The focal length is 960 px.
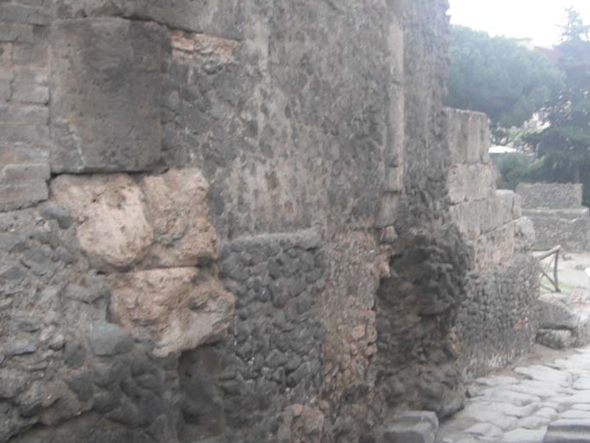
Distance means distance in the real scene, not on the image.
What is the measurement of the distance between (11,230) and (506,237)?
6.82m

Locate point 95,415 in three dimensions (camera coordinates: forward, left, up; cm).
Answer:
(365, 75, -73)

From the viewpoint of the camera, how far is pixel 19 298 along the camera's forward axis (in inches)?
139

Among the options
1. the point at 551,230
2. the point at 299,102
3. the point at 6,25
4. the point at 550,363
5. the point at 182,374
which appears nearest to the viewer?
the point at 6,25

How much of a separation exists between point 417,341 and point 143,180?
3.34m

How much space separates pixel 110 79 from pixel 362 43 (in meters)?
2.39

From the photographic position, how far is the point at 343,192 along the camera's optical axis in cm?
555

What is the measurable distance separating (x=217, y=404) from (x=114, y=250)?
98cm

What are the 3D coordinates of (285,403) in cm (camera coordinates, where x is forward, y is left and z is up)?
(484, 5, -92)

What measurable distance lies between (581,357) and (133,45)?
24.8 feet

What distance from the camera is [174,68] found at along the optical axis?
405 cm

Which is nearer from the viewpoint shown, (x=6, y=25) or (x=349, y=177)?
(x=6, y=25)

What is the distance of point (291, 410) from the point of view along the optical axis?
4.90 m

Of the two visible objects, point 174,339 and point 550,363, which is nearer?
point 174,339

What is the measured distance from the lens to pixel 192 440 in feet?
14.0

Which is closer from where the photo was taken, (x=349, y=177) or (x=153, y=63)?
(x=153, y=63)

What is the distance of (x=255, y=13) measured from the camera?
4.59m

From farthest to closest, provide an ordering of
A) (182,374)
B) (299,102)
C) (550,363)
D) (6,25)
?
(550,363), (299,102), (182,374), (6,25)

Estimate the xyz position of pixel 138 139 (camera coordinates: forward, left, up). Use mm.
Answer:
(3825, 617, 322)

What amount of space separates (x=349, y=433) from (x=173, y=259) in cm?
215

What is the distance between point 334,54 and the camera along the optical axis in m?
5.39

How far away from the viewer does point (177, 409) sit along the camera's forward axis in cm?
406

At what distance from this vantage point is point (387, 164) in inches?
244
